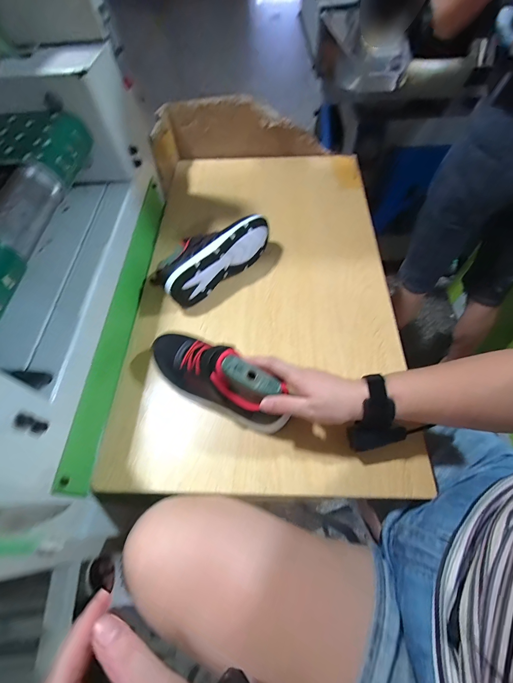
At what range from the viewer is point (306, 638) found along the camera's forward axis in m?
0.337

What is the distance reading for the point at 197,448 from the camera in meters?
0.456

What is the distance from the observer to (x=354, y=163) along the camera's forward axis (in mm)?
793

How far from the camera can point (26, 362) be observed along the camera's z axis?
382 mm

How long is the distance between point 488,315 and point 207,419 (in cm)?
94.3

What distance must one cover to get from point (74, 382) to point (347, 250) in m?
0.544

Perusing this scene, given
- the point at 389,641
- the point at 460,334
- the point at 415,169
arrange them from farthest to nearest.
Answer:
1. the point at 415,169
2. the point at 460,334
3. the point at 389,641

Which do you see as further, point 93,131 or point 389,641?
point 93,131

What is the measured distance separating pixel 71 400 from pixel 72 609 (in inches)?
8.50

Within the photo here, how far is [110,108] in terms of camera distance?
1.648 feet

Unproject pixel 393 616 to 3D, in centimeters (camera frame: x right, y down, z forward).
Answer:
(14.2, 28.5, 32.0)

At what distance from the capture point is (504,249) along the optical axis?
0.786 metres

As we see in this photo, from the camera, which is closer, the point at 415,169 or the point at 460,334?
the point at 460,334

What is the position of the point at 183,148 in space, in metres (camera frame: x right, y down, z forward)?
(-0.199, -0.522, 0.835)

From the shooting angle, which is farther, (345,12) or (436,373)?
(345,12)

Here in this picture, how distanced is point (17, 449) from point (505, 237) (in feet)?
3.377

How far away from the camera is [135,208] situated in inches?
22.75

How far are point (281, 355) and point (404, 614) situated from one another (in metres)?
0.360

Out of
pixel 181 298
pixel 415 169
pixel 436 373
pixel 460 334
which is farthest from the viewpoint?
pixel 415 169

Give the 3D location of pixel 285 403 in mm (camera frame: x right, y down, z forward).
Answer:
(36, 77, 383)

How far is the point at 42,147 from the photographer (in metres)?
0.426

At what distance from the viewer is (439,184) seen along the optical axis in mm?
708

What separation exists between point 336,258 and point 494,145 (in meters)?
0.368
